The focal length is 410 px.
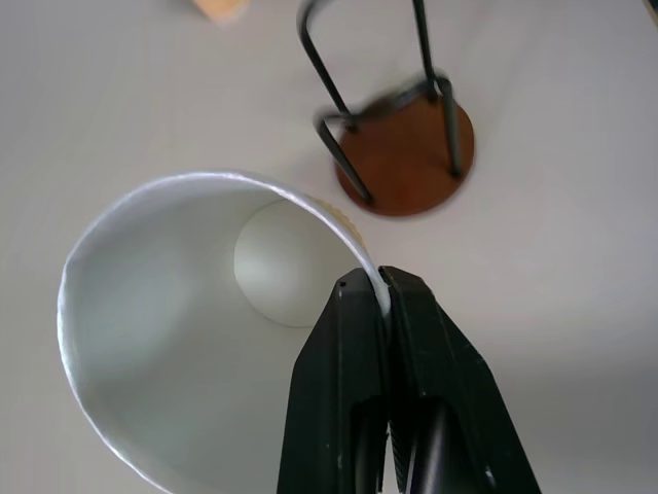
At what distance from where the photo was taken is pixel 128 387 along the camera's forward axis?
0.095 metres

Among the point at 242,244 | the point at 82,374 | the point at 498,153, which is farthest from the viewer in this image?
the point at 498,153

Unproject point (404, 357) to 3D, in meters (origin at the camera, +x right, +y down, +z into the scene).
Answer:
(0.012, 0.017, 0.064)

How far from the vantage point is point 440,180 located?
26.8cm

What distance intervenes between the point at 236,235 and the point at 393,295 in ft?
0.328

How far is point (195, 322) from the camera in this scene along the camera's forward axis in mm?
135

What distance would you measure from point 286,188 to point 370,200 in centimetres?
20.5

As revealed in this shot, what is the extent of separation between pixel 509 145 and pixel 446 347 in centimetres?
24.6

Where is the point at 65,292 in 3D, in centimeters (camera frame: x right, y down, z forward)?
(-5.6, 0.9, 8.4)

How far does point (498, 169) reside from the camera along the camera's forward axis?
0.271 meters

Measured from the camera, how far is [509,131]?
0.893 ft

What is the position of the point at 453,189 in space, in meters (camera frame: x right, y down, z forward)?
(0.082, -0.040, 0.265)

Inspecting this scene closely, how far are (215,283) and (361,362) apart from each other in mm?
103

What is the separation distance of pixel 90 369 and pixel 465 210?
0.794 feet

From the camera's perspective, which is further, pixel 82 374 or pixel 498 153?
pixel 498 153

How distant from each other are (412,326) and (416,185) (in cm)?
21.7

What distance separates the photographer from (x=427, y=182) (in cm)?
27.0

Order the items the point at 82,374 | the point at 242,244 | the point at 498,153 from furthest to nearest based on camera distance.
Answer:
1. the point at 498,153
2. the point at 242,244
3. the point at 82,374

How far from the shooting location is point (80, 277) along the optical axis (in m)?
0.086

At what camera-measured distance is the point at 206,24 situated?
393mm

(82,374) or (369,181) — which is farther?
(369,181)

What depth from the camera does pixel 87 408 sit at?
0.085m
